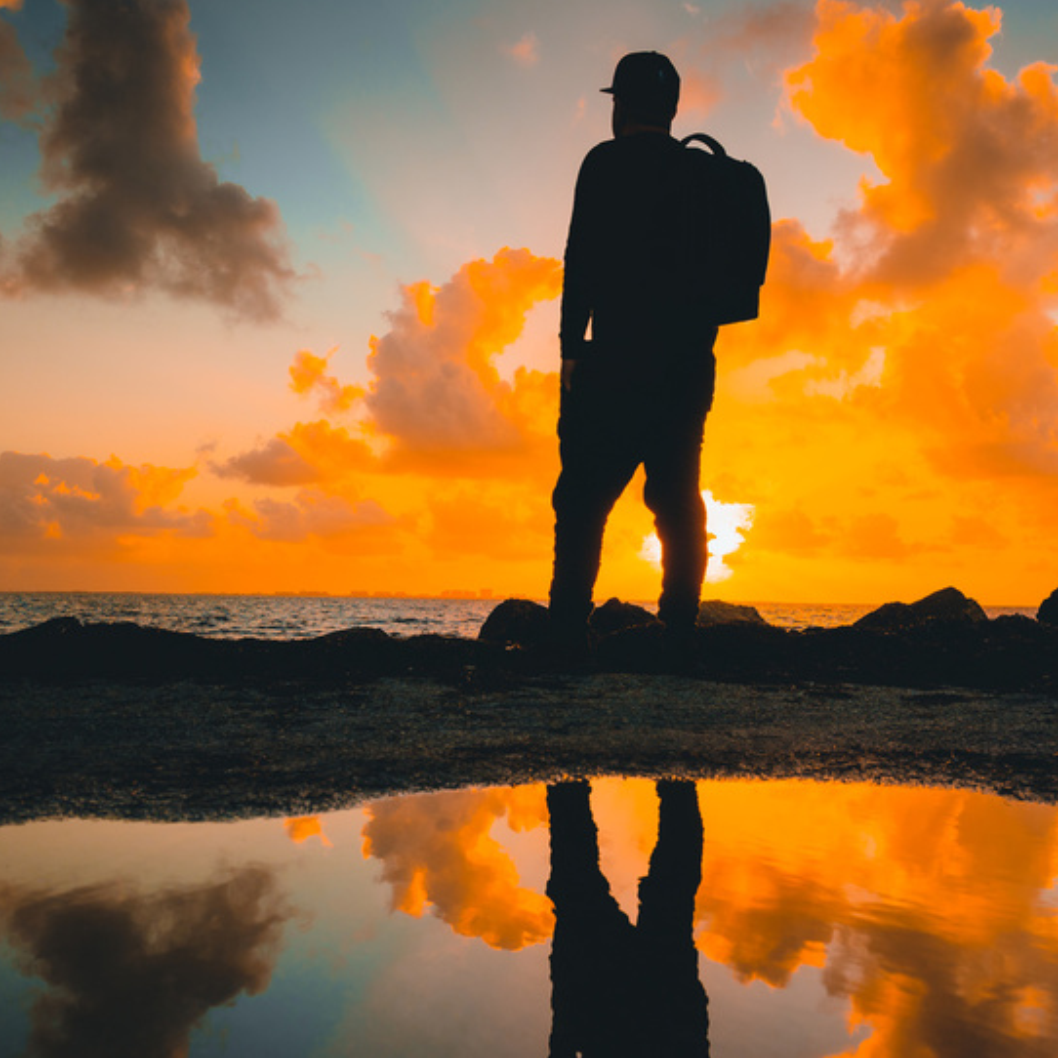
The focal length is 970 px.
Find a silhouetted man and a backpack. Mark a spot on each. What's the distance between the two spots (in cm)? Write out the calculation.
Silhouetted man: at (631, 356), depth ≈ 279.4 cm
Backpack: at (725, 231), depth ≈ 276.6 cm
Difference in the image plane ≈ 43.8 cm
Depth difference = 279.4 - 276.6 = 2.8 cm
Distance = sqrt(difference in the image plane^2 + depth difference^2) = sqrt(43.8^2 + 2.8^2) = 43.9 cm
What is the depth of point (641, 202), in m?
2.738
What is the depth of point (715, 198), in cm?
275.5
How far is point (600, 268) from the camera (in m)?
2.782
